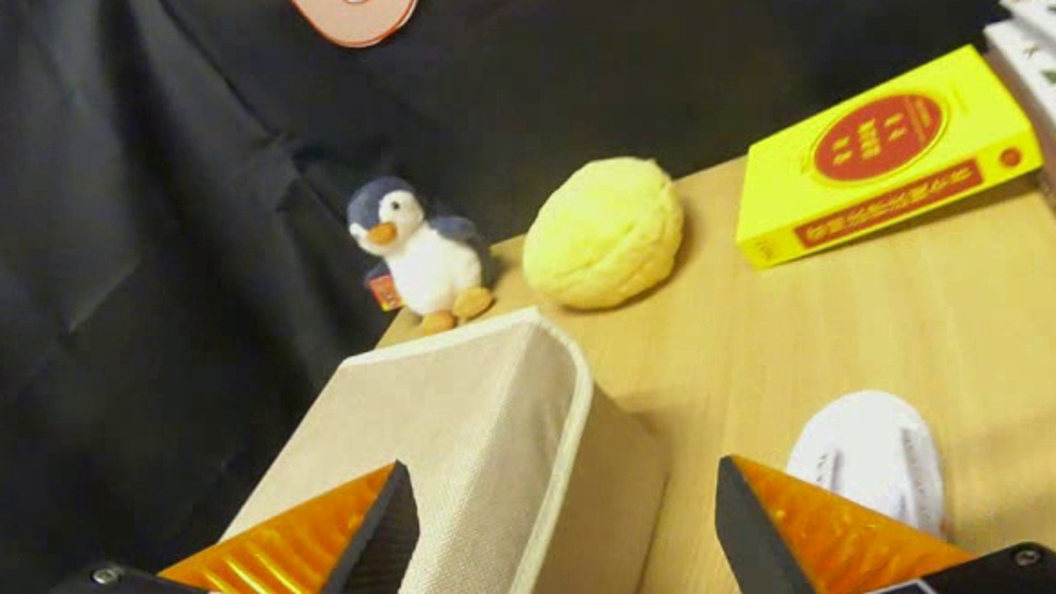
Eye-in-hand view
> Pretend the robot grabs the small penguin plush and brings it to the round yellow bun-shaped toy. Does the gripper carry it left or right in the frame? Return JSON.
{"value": "right"}
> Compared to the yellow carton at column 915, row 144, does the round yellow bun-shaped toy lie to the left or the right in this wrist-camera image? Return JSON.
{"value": "left"}
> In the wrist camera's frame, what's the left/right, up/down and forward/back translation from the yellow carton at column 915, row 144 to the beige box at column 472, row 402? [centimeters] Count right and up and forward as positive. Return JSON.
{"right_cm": -33.4, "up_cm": -17.7, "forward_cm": -14.0}
